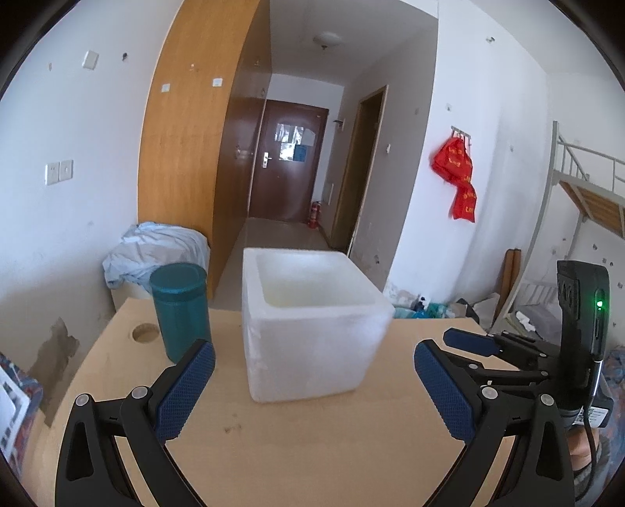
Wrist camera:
Guess how far the pale wooden table located at [312, 448] is from the lens.
A) 24.4 cm B) 15.3 cm

A)

Between the brown door located at [289, 164] and the pale wooden table located at [312, 448], how far is it?
A) 181.8 cm B) 390.3 cm C) 1799.6 cm D) 838.1 cm

B)

which is nearer, the crumpled light-blue cloth located at [156, 245] or the brown door located at [289, 164]
A) the brown door B) the crumpled light-blue cloth

B)

Estimate depth: the white foam box located at [312, 343].
A) 16.8 cm B) 25.9 cm

B)

what is the distance from camera to the spot at pixel [500, 281] minus the distance to the spot at pixel [395, 165]
A) 32.6 cm B) 19.0 cm

A)

From where this photo was taken, how far away is the teal lidded canister located at [180, 307]?
A) 27.4 cm B) 43.8 cm

A)

